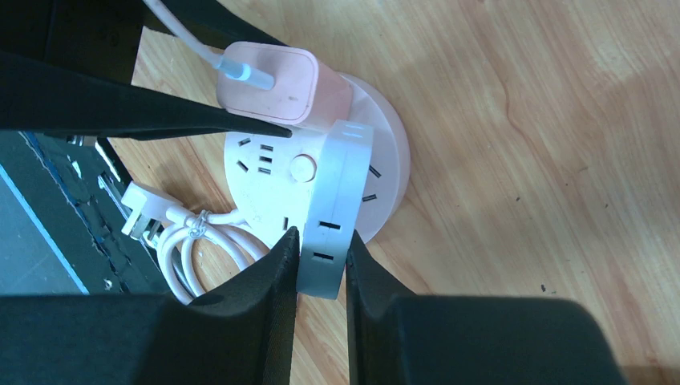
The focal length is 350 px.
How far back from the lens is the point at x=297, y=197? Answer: The depth is 184 mm.
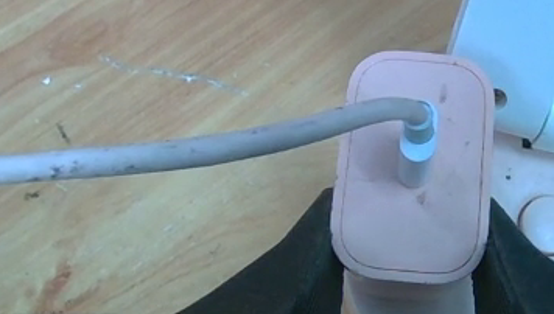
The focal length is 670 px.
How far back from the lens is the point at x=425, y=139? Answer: The depth is 104 mm.
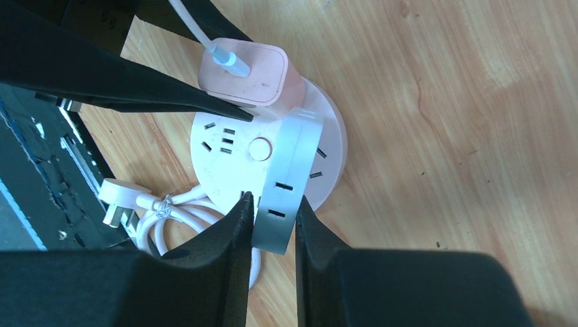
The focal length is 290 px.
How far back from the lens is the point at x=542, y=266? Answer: The depth is 191 mm.
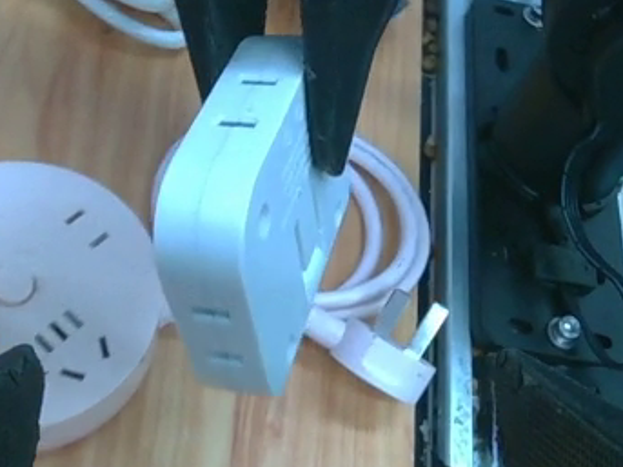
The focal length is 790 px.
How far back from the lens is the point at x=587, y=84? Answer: The depth is 280 mm.
